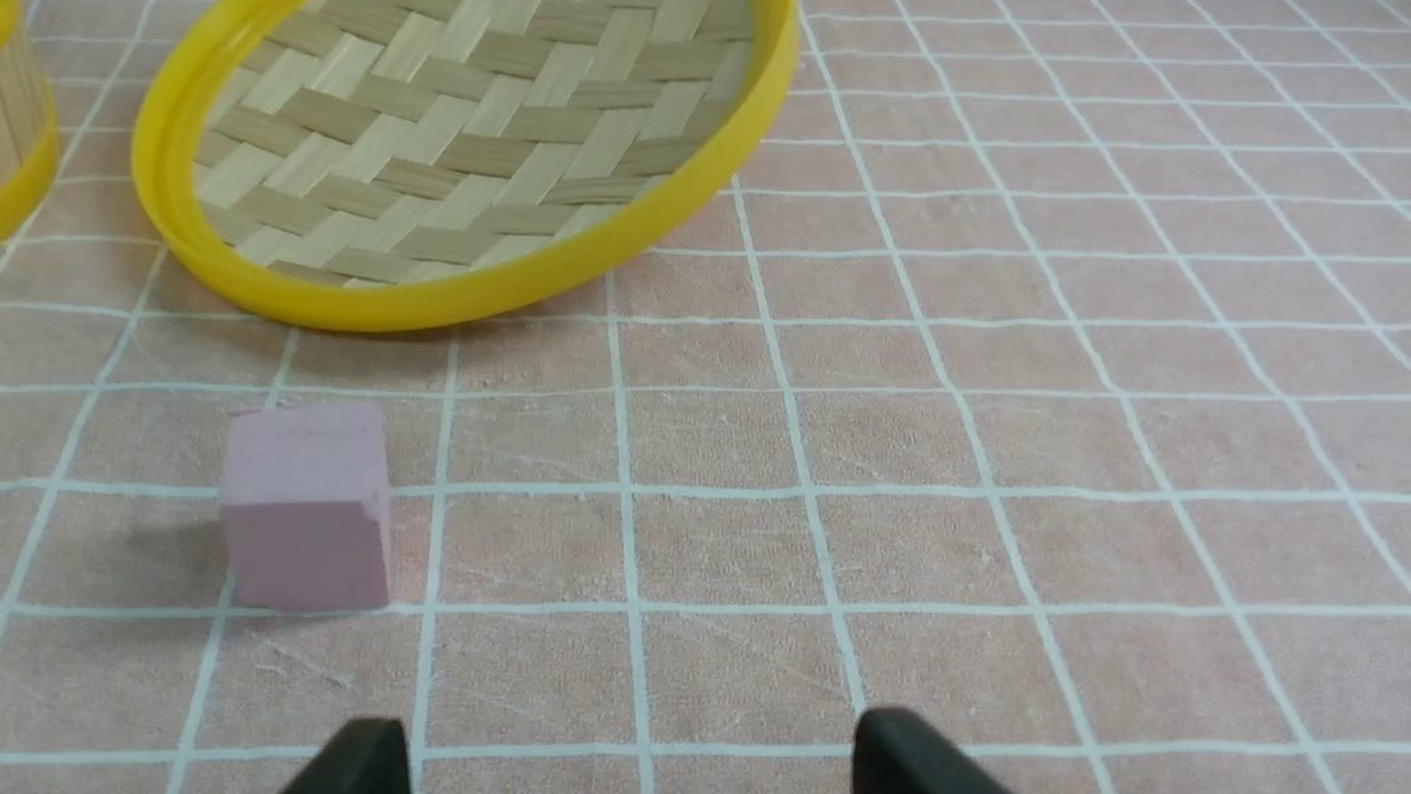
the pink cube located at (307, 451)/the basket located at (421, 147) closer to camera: pink cube
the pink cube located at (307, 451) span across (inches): 1.4
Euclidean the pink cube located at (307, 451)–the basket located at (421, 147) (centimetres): 18.0
